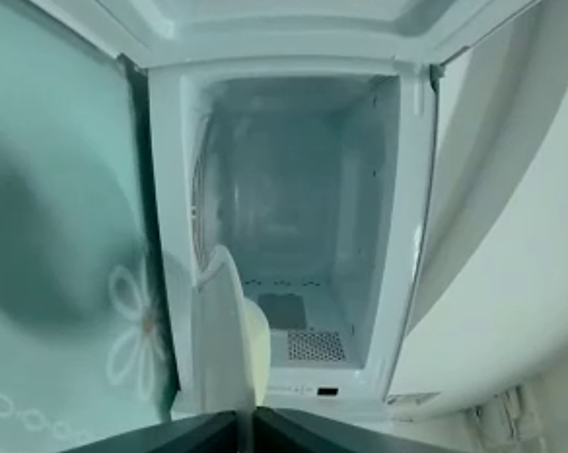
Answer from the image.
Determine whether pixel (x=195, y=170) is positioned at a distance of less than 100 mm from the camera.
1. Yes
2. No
2. No

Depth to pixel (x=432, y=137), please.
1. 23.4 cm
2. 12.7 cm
1. 23.4 cm

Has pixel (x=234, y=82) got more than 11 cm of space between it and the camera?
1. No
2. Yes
2. Yes

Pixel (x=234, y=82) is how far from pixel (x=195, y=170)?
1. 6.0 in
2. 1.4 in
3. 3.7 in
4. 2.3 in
3. 3.7 in

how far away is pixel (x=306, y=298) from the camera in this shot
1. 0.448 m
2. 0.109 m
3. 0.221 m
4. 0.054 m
1. 0.448 m

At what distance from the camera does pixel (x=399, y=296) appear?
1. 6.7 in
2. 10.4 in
2. 10.4 in

